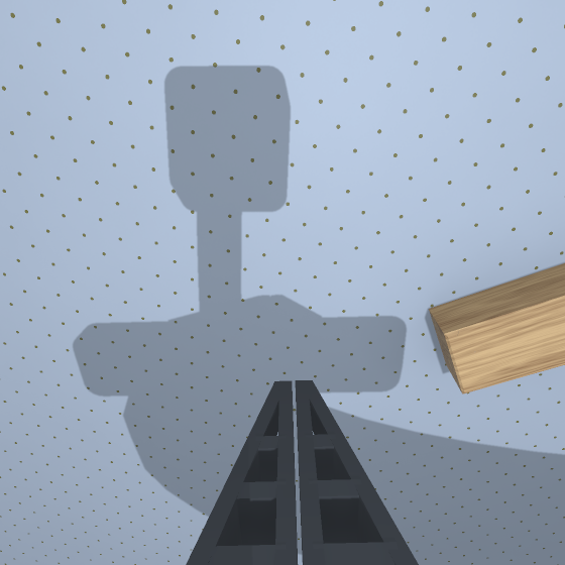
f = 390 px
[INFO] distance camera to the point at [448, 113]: 15.3 centimeters
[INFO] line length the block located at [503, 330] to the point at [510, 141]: 7.8 centimeters
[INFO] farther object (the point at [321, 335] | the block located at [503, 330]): the point at [321, 335]
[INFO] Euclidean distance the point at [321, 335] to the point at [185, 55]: 13.7 centimeters
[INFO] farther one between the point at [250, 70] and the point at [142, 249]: the point at [142, 249]
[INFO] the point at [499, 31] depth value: 14.1 centimeters
